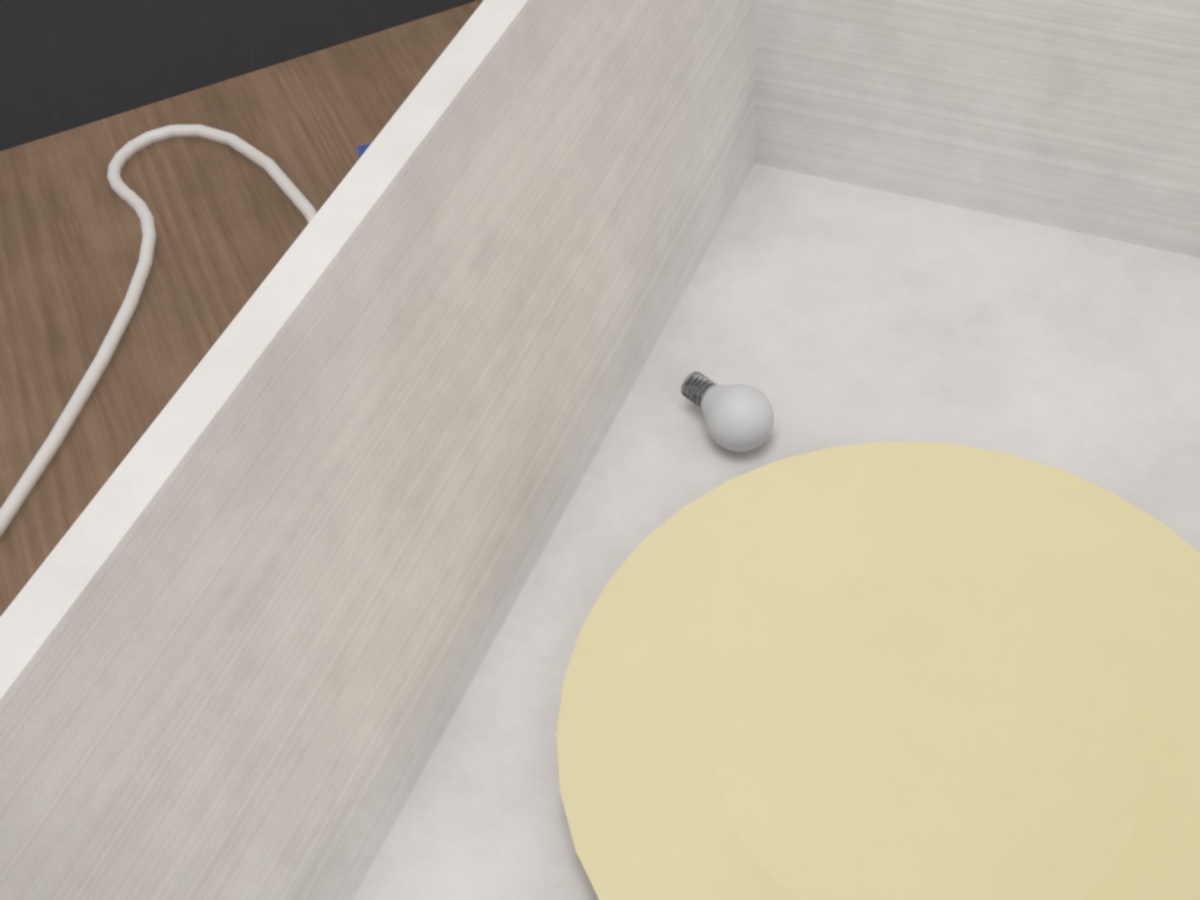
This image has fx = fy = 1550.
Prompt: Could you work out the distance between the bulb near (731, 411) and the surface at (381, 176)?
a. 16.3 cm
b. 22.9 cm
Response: b

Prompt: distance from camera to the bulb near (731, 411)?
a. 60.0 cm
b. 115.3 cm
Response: a

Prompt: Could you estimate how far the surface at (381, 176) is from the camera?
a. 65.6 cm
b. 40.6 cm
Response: b

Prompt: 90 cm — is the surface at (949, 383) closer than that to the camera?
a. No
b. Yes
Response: b

